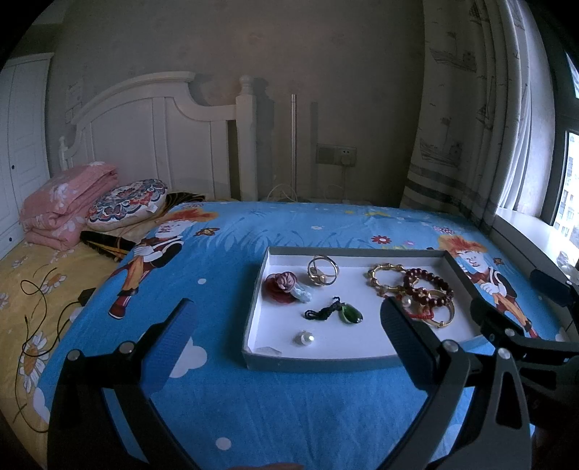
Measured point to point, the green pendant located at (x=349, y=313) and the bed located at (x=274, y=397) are 0.125 m apart.
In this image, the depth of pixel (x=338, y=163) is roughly 0.936 m.
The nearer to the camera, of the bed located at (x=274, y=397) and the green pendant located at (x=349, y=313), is the bed.
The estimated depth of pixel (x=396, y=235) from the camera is 0.414 m.
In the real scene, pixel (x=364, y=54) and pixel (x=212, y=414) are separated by 1.154 m, point to point.
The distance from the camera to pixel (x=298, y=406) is 0.152 m.
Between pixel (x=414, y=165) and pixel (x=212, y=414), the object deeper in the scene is pixel (x=414, y=165).
